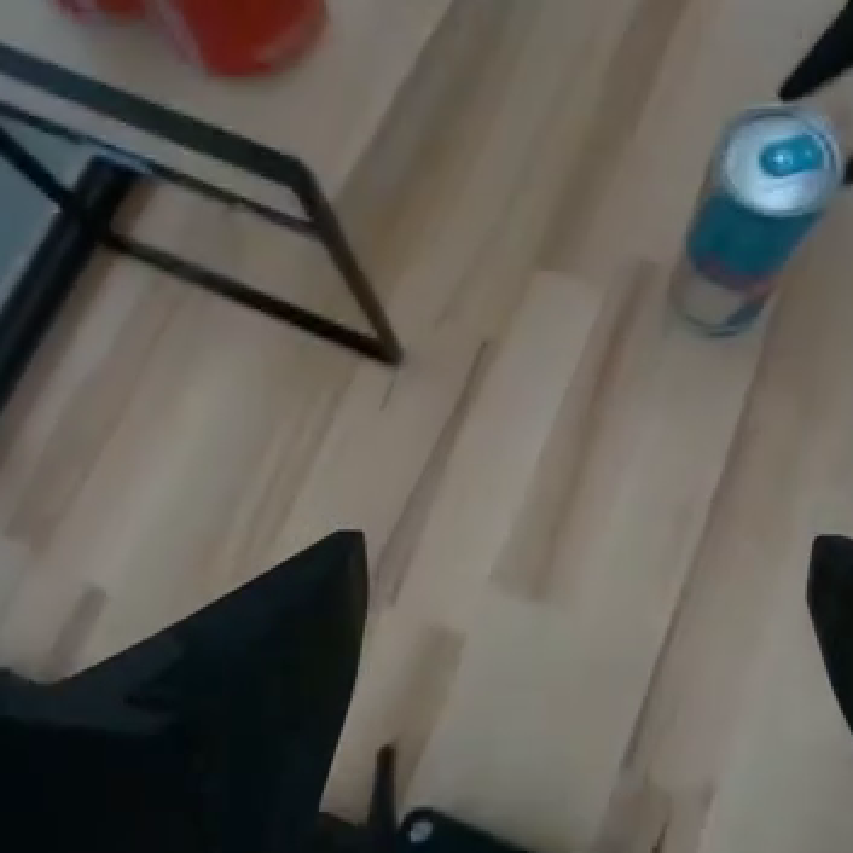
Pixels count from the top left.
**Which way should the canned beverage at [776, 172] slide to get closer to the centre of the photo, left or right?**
left

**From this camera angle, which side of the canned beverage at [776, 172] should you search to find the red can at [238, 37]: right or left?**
left

